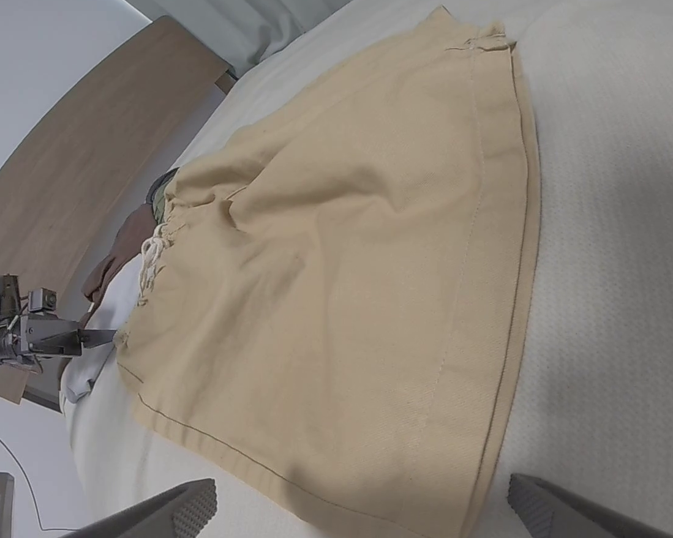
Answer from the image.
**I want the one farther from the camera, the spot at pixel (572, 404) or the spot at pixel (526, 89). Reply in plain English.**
The spot at pixel (526, 89) is more distant.

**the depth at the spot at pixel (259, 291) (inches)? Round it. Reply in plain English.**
7 in or so.

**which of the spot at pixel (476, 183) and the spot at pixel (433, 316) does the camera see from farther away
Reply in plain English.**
I'd go with the spot at pixel (476, 183).

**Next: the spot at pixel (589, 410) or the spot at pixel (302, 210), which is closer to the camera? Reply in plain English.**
The spot at pixel (589, 410), by the look of it.

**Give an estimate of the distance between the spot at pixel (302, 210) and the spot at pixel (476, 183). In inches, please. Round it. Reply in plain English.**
That's roughly 4 in.

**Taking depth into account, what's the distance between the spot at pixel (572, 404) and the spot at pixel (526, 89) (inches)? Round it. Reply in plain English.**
Looks like 6 in.

